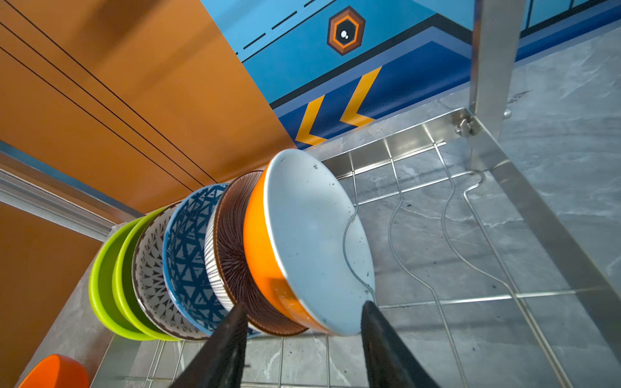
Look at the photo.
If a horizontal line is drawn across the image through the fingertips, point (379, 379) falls below it.
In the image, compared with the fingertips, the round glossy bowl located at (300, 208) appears higher.
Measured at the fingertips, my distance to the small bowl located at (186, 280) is 9.1 centimetres.
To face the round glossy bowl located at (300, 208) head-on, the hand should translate 0.3 centimetres left and 0.5 centimetres up.
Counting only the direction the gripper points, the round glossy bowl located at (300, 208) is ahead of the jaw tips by 7.6 centimetres.
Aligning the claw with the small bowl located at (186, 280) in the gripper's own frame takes 7.8 centimetres left and 2.6 centimetres down.
